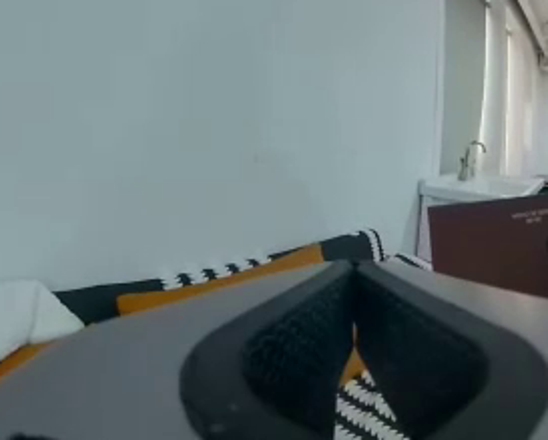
> Estimate, in the real 3D scene, the distance from the spot at (x=368, y=85) to the dark maroon hardcover book at (x=524, y=248). In cm, please.
approx 100.8cm
> Looking at this photo, what's the depth of the dark maroon hardcover book at (x=524, y=248) (cm)?
Its depth is about 19.1cm.
> Depth check: is the spot at (x=368, y=85) in front of the spot at (x=434, y=69) from the camera's point of view? Answer yes or no.
Yes.
> Distance of the spot at (x=378, y=23) from the lens (cm)?
Roughly 97.6cm.
